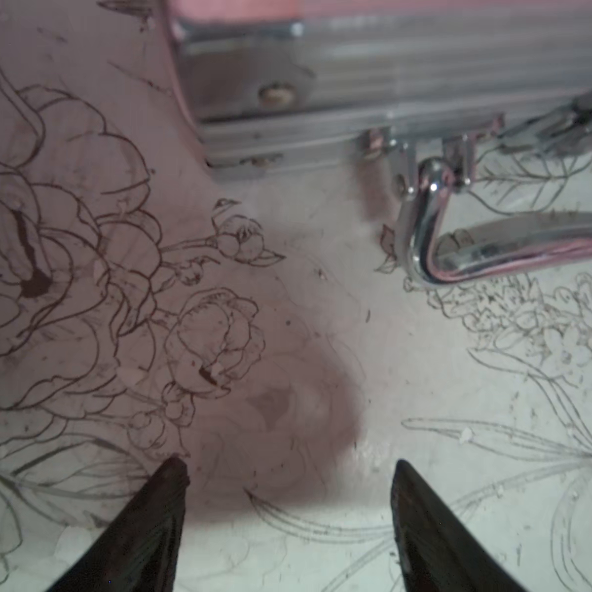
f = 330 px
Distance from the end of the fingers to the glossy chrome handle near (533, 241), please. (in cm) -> 10 cm
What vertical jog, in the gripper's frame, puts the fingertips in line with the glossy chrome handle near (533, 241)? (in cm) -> up: 5 cm
